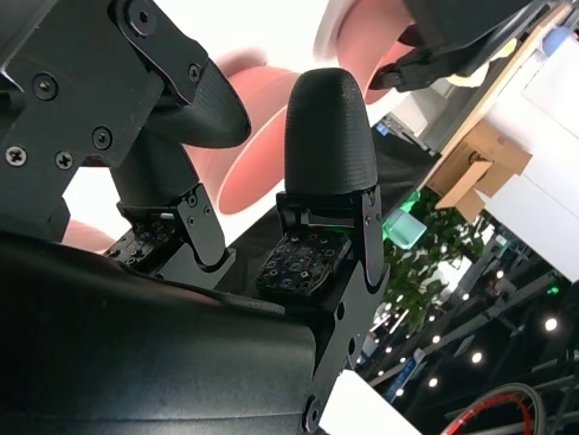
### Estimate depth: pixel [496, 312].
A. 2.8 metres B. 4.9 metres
B. 4.9 metres

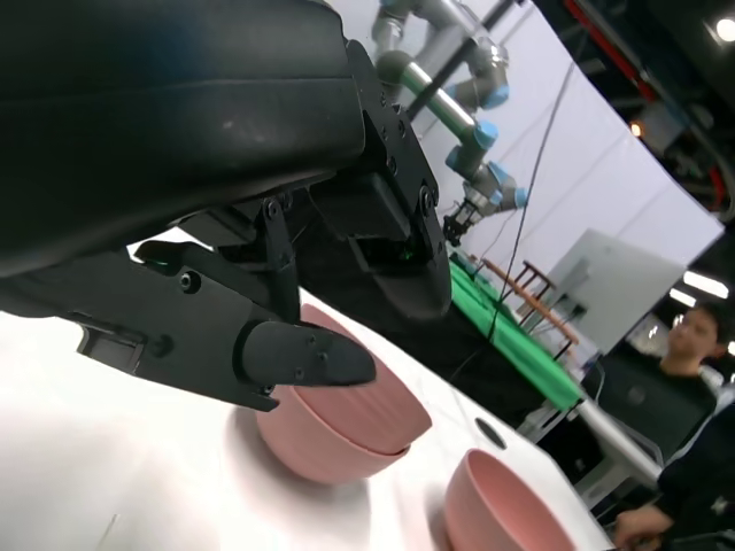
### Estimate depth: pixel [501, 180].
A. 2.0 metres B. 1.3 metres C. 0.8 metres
A. 2.0 metres

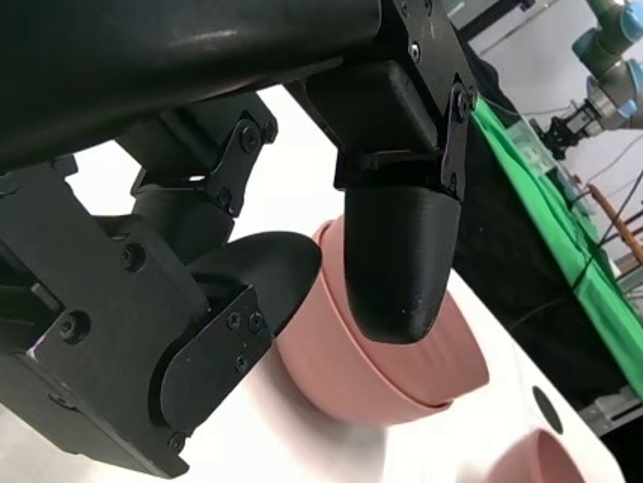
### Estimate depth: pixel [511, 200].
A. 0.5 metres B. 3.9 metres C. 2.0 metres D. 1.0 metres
D. 1.0 metres

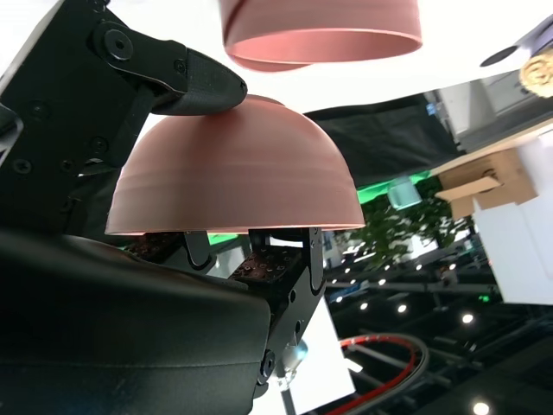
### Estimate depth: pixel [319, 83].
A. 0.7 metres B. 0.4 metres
B. 0.4 metres

